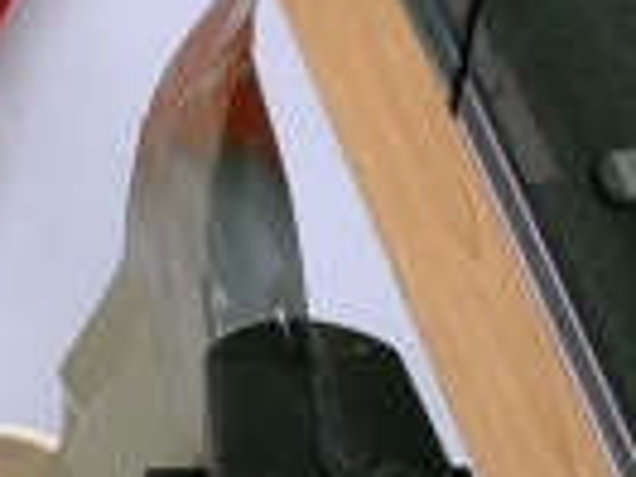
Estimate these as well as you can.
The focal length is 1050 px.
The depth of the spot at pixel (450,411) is fifteen inches.
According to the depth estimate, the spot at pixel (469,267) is seventeen inches from the camera.
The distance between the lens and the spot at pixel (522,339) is sixteen inches.
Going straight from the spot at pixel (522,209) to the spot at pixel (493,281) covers thirty-nine inches.
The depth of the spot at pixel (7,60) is thirteen inches.
